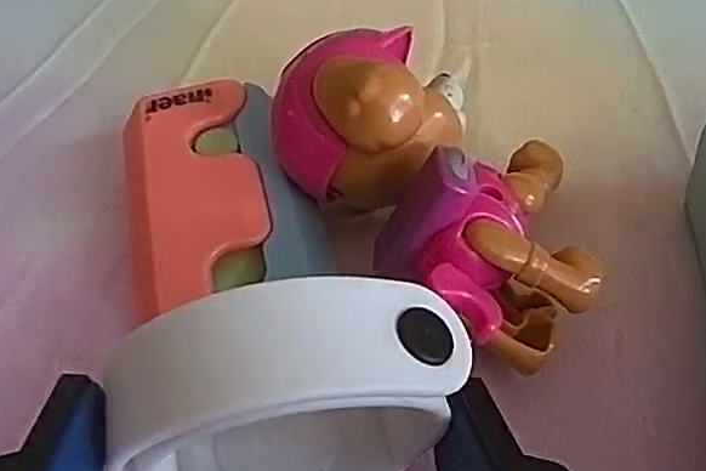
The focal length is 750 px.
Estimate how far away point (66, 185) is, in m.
0.192
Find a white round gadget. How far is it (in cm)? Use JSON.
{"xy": [272, 409], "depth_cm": 9.7}
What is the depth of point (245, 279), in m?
0.146
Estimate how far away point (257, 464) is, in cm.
12.5
